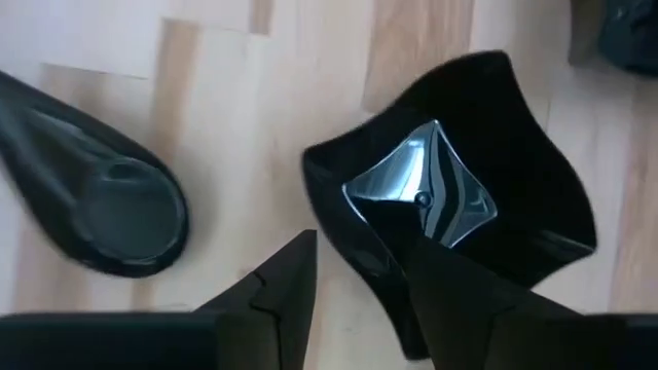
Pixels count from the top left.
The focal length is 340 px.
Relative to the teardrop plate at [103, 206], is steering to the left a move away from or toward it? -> toward
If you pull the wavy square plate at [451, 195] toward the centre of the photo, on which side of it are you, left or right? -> left
